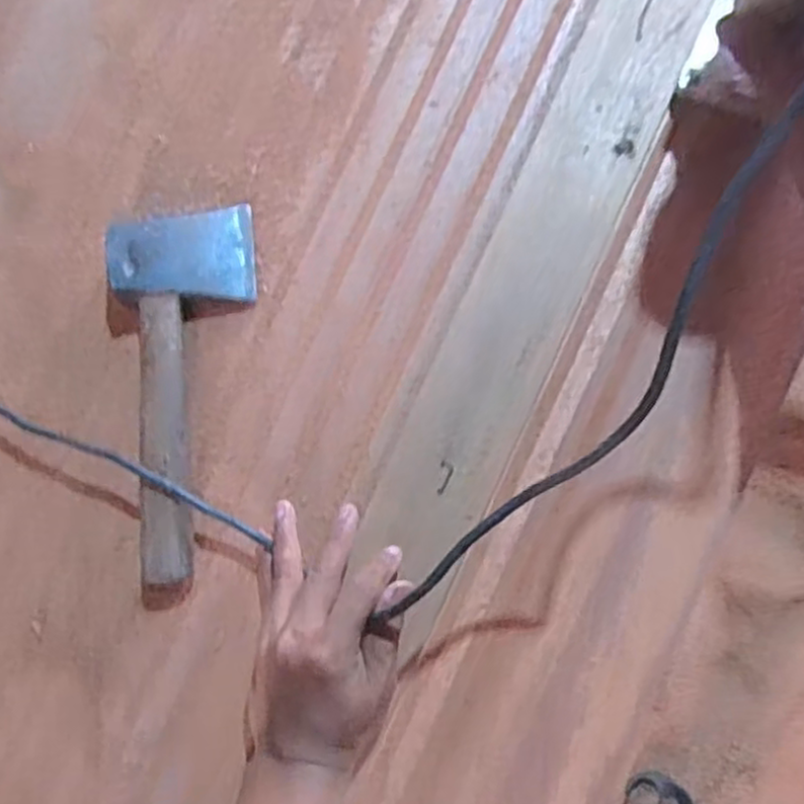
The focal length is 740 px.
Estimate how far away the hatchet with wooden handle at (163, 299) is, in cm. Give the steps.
Edges: (137, 218), (180, 595)
Actual size ≈ 27.6 cm
Size in pixels = √((180 − 137)² + (595 − 218)²) = 379 px
Depth = focal length × actual size ÷ size in pixels = 740 × 27.6 ÷ 379 = 53.9 cm
